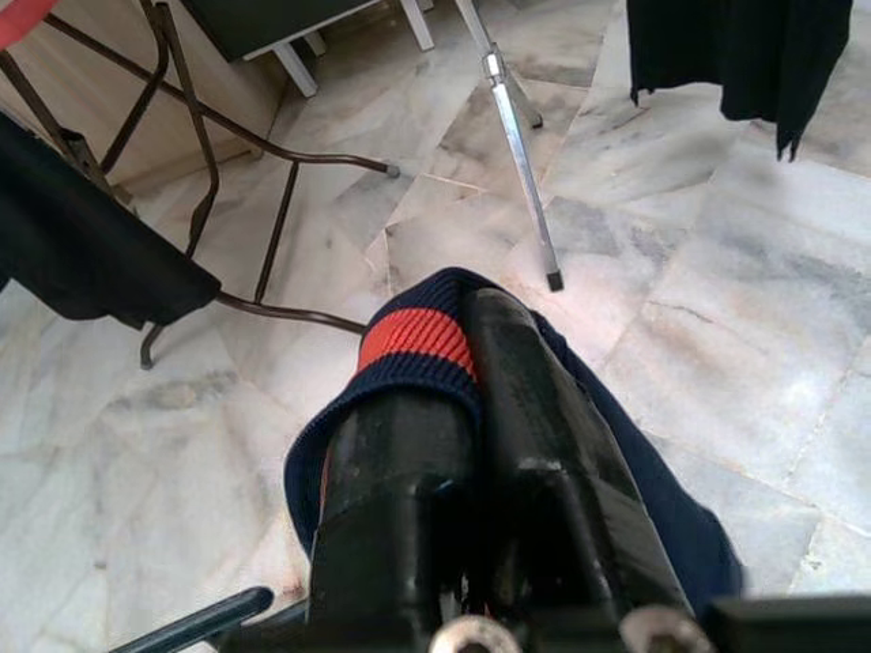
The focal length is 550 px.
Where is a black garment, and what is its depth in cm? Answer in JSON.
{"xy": [772, 51], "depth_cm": 69.1}
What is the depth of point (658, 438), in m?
0.75
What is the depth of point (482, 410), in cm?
6.2
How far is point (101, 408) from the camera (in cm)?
128.5
